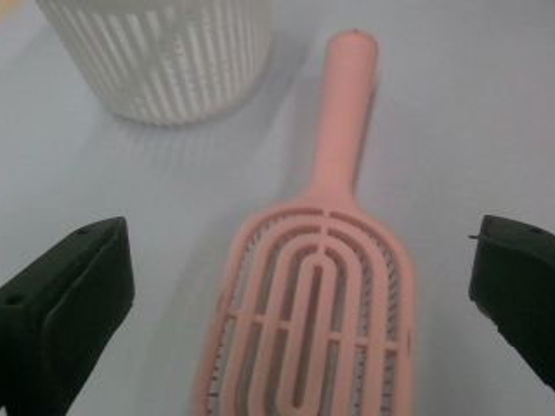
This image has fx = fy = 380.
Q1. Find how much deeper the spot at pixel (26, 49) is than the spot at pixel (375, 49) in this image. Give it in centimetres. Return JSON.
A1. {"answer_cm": 3.4}

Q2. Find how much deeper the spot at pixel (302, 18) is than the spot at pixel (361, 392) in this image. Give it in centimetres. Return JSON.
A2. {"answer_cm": 14.1}

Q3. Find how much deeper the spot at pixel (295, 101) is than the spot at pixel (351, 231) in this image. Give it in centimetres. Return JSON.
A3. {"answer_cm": 7.4}

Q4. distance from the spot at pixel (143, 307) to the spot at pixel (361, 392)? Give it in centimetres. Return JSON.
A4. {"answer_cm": 10.3}

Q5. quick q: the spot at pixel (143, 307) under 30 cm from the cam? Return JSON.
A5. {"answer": true}

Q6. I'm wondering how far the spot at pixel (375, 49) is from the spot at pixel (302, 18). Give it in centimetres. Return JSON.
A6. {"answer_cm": 8.3}

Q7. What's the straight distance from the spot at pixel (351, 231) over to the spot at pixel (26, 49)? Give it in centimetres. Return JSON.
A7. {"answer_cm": 24.8}

